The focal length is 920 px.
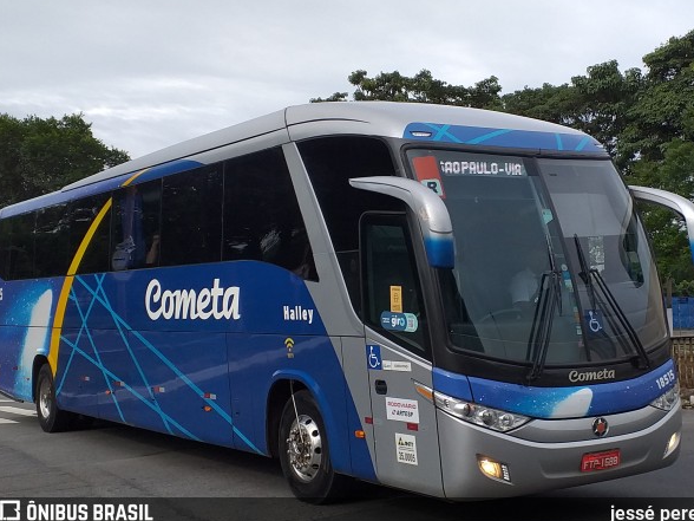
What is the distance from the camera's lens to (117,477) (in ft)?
33.0

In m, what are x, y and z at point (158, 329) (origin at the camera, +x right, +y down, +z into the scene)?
(-2.20, 0.80, 10.80)

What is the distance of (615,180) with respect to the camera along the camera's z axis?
7.81 meters

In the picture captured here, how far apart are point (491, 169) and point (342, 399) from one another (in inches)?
88.1

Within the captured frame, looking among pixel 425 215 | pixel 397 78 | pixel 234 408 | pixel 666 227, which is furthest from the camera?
pixel 397 78

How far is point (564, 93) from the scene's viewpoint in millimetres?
33590

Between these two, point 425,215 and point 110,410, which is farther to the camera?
point 110,410

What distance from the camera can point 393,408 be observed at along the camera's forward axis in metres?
7.04

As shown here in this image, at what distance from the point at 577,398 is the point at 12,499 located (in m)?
5.65

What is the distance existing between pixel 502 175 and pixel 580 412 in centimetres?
192

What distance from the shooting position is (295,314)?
27.2 ft

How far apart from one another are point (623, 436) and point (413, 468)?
1545 millimetres

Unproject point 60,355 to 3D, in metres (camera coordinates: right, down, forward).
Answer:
(-4.26, 1.40, 13.77)

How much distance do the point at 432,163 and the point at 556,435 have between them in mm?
2214

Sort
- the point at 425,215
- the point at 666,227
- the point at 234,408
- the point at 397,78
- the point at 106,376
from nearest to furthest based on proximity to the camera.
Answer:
the point at 425,215, the point at 234,408, the point at 106,376, the point at 666,227, the point at 397,78

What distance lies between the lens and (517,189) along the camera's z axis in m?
7.18

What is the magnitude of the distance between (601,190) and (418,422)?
2.50 m

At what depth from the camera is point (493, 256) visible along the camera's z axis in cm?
681

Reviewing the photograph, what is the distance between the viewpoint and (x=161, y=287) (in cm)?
1074

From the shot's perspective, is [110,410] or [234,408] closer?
[234,408]

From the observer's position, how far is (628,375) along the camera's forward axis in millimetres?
6826

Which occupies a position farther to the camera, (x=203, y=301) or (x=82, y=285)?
(x=82, y=285)

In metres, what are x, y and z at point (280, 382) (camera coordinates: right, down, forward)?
(-0.62, 1.13, 8.59)
